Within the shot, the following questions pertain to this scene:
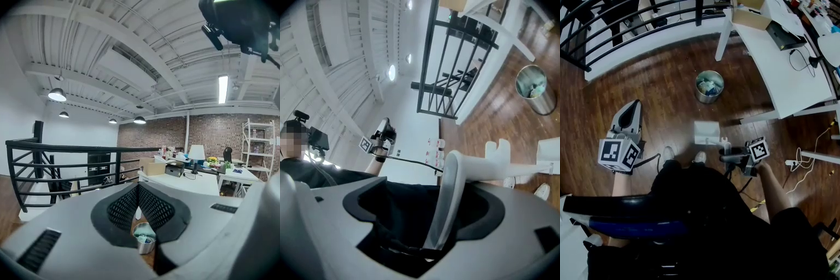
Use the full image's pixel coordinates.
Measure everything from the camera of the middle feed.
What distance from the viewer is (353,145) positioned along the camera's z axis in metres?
2.35

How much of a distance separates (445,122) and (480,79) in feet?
6.19

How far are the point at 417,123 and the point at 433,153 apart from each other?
131.6cm

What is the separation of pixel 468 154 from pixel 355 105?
3328 mm

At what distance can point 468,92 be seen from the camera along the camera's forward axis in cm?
120.3

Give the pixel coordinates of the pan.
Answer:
[554, 155]

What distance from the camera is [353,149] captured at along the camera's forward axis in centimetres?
228.9

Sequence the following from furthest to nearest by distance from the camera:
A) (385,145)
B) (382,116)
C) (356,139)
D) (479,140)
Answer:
(382,116), (356,139), (479,140), (385,145)

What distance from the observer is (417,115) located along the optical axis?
10.750 feet

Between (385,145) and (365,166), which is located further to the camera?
(365,166)

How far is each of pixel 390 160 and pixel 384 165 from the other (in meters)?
0.23

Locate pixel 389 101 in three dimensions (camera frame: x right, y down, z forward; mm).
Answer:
(-1417, -1769, 3438)

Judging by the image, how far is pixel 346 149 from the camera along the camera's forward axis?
2127 mm

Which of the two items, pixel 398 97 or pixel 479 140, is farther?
pixel 398 97

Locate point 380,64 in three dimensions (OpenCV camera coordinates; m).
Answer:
(-1.724, -3.302, 2.593)

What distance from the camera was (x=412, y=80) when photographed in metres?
4.56

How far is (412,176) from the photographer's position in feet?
7.49

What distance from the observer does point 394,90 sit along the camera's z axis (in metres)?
3.87
